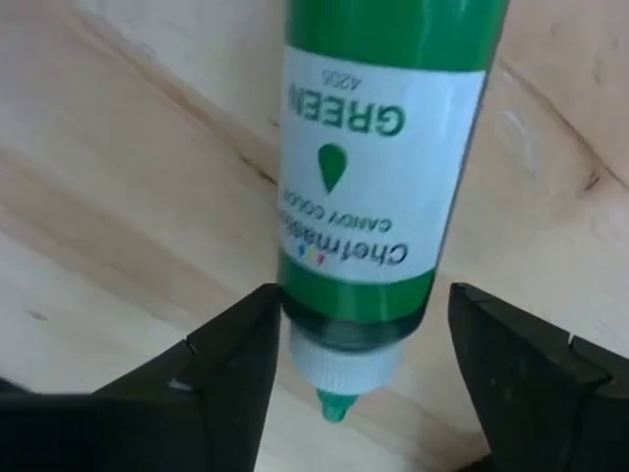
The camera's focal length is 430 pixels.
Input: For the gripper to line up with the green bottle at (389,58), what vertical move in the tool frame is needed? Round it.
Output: up 6 centimeters
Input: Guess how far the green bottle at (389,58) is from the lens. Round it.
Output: approx. 6 centimeters
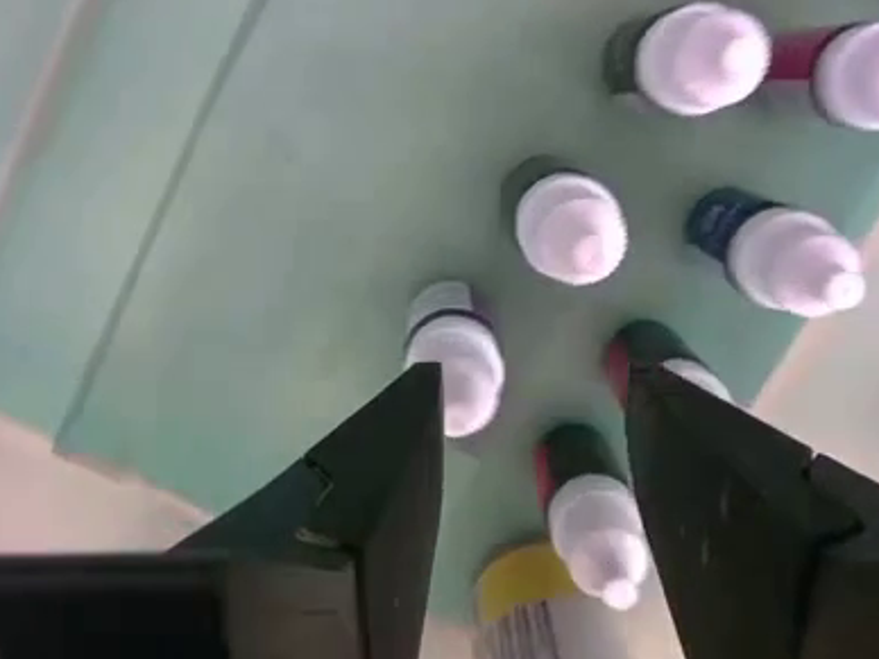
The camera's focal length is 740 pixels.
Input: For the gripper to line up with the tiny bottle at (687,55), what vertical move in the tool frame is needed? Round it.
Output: up 5 centimeters
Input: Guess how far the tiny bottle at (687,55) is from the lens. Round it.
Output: approx. 11 centimeters
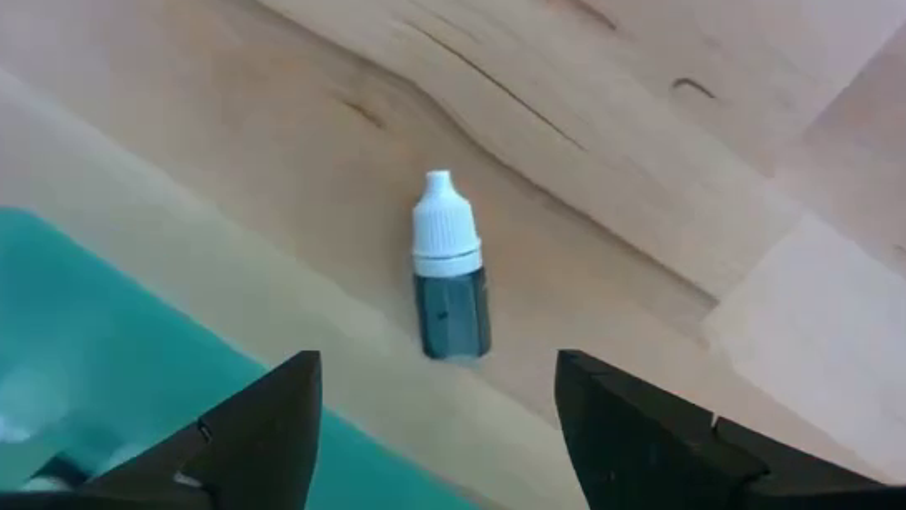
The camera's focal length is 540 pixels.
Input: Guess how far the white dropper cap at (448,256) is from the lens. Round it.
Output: approx. 13 centimeters
